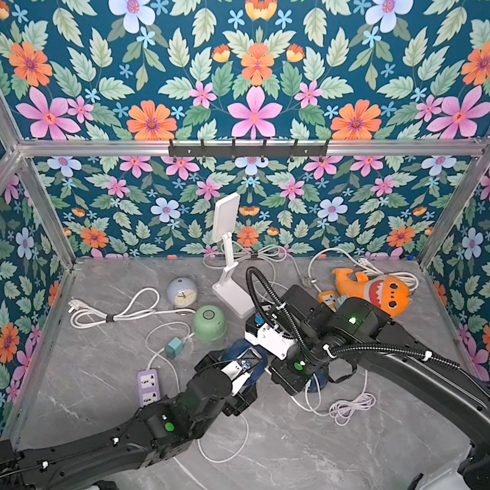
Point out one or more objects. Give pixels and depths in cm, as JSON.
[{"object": "white power strip cord", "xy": [366, 266], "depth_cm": 118.3}, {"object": "white purple strip cord", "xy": [144, 301], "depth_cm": 111.5}]
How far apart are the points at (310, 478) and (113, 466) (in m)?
0.481
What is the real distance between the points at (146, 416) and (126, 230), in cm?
73.2
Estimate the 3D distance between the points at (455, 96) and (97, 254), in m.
1.092
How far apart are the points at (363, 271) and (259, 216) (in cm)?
36.7
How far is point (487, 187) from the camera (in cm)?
98.1
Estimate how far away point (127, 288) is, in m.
1.155
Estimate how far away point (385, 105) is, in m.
0.882
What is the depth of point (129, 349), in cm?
101.8
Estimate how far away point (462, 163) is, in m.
0.997
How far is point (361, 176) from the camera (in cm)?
103.6
